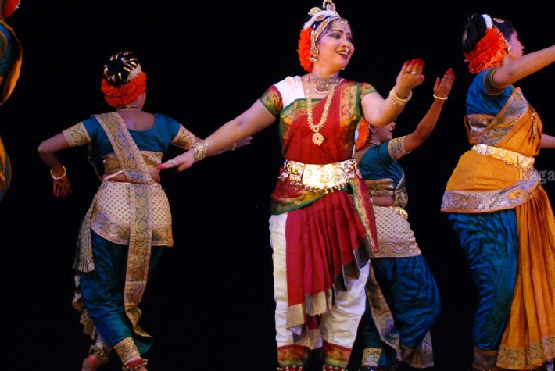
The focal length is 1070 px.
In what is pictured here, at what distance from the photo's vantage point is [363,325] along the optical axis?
15.7 ft

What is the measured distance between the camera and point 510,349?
14.4 feet

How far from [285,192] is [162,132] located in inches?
29.4

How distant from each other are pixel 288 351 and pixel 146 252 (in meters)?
0.83

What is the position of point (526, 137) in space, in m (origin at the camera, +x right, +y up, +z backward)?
(1.05, 0.21, -4.56)

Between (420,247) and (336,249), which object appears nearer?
(336,249)

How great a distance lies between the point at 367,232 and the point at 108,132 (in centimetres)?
126

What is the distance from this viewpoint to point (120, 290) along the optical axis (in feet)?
15.4

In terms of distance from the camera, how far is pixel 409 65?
3872 mm

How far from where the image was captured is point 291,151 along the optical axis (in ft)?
14.2

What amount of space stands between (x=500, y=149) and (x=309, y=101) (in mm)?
867

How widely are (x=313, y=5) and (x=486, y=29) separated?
3.27ft

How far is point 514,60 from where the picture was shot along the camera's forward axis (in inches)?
179

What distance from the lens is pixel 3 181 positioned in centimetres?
437

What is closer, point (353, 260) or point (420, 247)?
point (353, 260)

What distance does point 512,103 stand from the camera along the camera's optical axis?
179 inches

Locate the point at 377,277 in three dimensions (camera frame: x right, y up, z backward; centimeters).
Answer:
(44, -41, -480)

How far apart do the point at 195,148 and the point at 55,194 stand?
995mm

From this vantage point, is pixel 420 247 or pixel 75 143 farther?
pixel 420 247

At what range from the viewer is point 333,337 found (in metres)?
4.25

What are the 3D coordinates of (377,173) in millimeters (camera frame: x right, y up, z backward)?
(453, 53, -4841)
